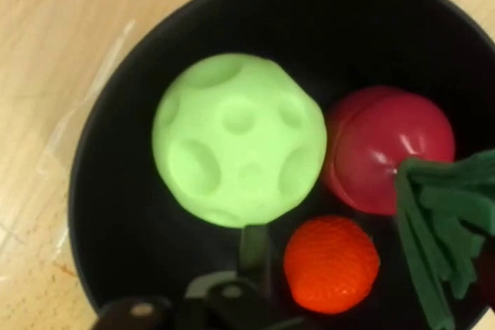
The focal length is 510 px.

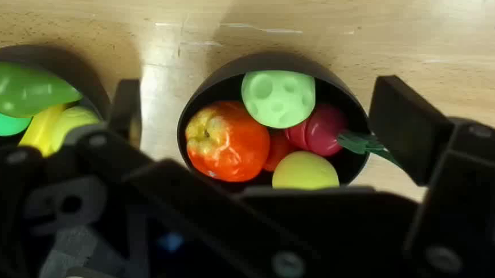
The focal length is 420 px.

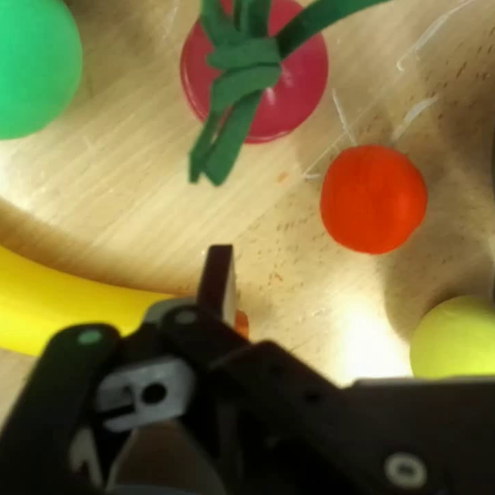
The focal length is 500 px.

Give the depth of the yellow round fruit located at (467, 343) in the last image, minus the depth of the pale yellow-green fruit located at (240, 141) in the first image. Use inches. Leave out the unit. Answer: 1.9
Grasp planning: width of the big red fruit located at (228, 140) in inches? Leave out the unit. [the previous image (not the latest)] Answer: 3.1
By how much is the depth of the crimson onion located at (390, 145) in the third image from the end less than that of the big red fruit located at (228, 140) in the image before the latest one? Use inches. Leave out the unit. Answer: 6.9
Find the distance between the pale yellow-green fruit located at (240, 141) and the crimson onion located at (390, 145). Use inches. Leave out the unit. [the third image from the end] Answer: 2.2
